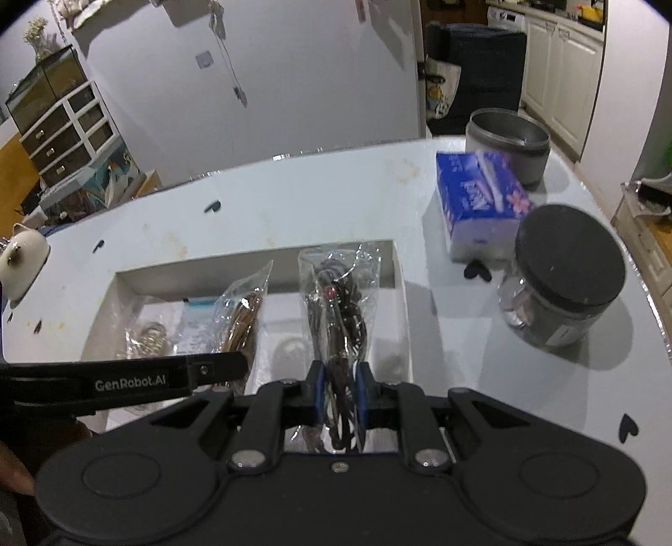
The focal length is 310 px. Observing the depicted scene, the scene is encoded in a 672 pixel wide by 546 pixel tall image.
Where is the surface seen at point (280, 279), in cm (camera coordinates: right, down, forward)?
(-5.9, -1.2, 29.4)

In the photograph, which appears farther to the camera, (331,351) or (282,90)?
(282,90)

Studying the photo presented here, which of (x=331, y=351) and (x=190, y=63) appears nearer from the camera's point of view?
(x=331, y=351)

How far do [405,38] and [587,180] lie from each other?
4.444 ft

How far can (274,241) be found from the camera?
347mm

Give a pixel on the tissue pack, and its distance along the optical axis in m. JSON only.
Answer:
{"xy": [479, 198], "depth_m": 0.251}

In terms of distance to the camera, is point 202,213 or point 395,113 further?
point 395,113

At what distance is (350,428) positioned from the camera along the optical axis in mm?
127

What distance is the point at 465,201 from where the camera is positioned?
0.25 metres

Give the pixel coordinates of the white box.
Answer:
(401, 303)

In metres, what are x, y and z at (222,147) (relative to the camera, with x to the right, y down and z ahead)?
(-0.455, -0.549, 1.035)

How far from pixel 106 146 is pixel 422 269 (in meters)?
1.25

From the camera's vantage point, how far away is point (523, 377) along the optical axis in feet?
0.70

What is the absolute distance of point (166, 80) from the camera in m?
0.78

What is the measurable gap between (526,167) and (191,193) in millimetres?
485

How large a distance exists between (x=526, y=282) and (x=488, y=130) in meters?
0.26

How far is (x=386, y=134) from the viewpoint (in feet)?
3.33

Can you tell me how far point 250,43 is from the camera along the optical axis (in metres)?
0.72

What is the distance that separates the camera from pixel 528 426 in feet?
0.20

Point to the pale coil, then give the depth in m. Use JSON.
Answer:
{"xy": [147, 340], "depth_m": 0.271}
